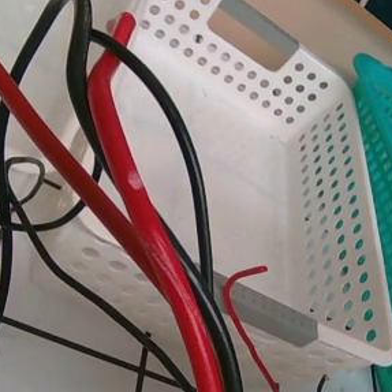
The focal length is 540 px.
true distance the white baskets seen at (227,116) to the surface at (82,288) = 26 cm.
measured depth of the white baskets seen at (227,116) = 50 cm.
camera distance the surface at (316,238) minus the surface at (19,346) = 15 cm.
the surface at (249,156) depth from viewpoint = 49 cm.
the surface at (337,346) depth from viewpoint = 28 cm.
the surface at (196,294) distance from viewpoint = 7 cm.
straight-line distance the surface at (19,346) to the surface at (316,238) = 24 cm.
